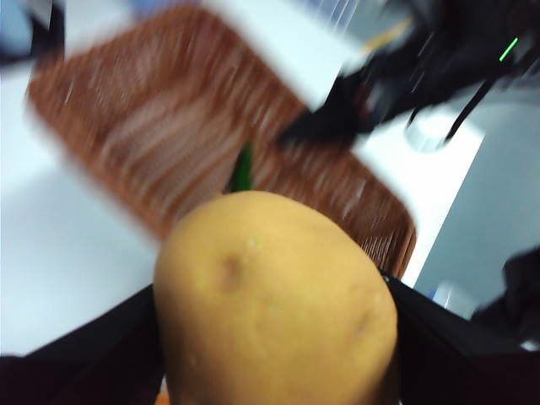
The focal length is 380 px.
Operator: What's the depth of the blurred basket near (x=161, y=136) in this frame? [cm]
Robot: approx. 42.8 cm
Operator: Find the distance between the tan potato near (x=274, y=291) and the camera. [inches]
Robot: approx. 3.3 in
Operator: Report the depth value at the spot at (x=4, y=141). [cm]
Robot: approx. 42.4 cm
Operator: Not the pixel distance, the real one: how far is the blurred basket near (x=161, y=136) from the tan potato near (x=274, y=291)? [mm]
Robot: approx. 380 mm
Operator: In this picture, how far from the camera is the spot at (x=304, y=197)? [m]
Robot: approx. 0.438 m
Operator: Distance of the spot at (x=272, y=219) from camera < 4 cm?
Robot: no
